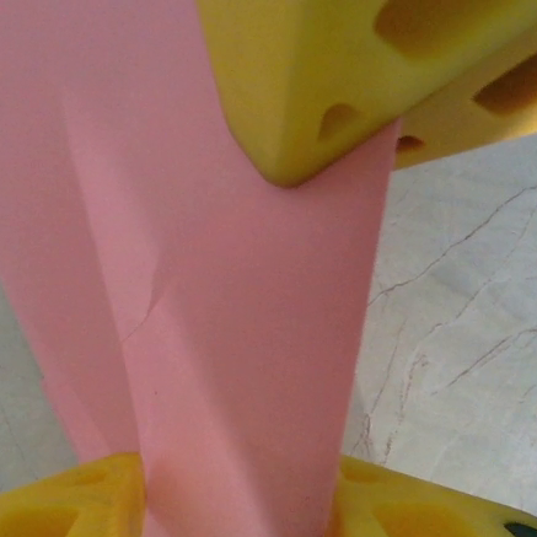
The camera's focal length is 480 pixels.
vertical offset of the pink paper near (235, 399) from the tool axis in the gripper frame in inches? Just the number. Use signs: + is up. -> 1.1
